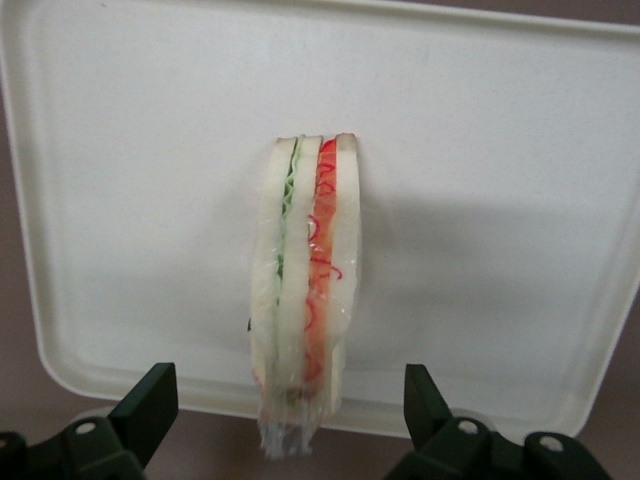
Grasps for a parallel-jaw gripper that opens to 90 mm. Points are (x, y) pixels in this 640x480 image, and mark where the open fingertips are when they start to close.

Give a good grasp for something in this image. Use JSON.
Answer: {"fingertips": [[237, 294], [376, 299]]}

